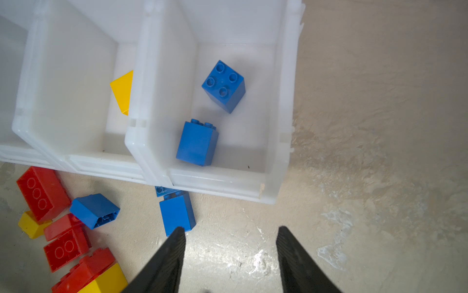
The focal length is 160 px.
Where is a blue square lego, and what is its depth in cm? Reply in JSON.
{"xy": [223, 86], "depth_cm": 16.6}
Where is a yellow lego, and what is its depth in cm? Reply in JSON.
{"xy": [121, 86], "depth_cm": 19.0}
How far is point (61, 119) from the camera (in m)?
0.177
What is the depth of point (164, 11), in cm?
14.1
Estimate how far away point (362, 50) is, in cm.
18.7
